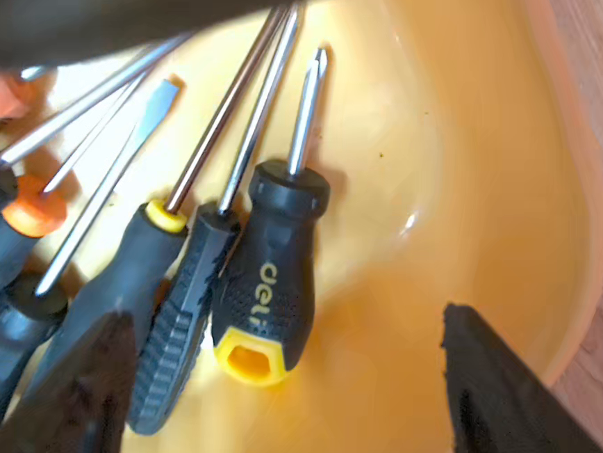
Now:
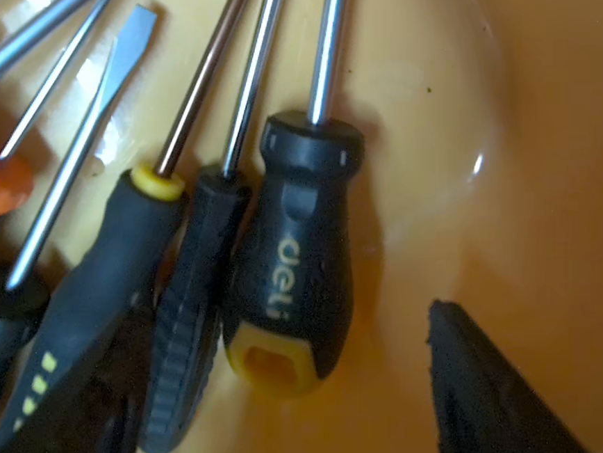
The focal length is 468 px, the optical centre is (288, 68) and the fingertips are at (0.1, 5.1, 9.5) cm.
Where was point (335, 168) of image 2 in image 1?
[306, 211]
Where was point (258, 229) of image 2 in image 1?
[244, 256]
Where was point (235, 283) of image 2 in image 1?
[224, 297]
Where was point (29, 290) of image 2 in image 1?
[53, 297]
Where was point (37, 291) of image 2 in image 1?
[59, 298]
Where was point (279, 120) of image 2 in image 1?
[265, 171]
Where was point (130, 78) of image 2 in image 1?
[153, 135]
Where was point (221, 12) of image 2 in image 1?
[229, 86]
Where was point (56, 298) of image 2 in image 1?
[74, 305]
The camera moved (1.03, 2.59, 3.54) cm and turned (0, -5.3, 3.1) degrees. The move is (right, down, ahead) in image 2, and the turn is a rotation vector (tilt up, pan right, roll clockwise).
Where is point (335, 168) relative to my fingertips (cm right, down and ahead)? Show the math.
In image 1: (306, 211)
Lens distortion: small, but non-square pixels can throw off triangulation
Depth by eye ≈ 13.4 cm
Right of the camera ≈ 1.3 cm
Down from the camera ≈ 2.7 cm
Offset = (right, down, depth) − fingertips = (1.3, 2.7, 13.4) − (0.1, 5.1, 9.5) = (1.2, -2.4, 3.9) cm
Between the fingers? no
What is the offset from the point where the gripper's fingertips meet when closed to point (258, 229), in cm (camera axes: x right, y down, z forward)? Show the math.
In image 1: (244, 256)
Lens distortion: small, but non-square pixels can throw off triangulation
Depth by eye ≈ 13.6 cm
Right of the camera ≈ -0.9 cm
Down from the camera ≈ 4.4 cm
Offset = (right, down, depth) − fingertips = (-0.9, 4.4, 13.6) − (0.1, 5.1, 9.5) = (-1.0, -0.7, 4.1) cm
Between the fingers? no
